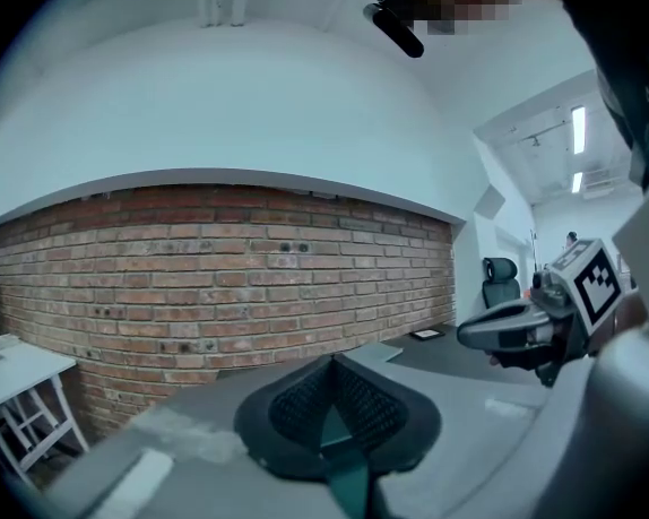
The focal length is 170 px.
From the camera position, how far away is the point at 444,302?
93.6 centimetres

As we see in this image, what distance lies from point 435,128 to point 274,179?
1236 millimetres

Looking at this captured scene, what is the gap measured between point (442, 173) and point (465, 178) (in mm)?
232

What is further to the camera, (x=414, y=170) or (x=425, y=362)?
(x=414, y=170)

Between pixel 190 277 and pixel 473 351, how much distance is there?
3.602ft

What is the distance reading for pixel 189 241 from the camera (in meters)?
0.506

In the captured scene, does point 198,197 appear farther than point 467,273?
No

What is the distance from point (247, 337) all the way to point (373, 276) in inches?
22.76

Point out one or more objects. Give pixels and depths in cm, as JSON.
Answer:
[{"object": "brick wall", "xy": [188, 269], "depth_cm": 49.5}]

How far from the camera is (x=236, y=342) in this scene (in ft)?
1.717

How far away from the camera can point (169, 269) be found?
1.539 feet

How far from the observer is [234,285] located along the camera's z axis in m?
0.548

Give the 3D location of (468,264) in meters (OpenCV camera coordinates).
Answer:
(0.929, 0.021, 0.908)

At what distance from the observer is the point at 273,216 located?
623 mm

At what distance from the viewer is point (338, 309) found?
2.221ft

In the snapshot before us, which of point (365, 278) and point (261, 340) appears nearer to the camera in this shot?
point (261, 340)

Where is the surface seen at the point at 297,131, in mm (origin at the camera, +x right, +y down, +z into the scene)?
(-98, -472, 546)

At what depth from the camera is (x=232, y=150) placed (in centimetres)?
46.1
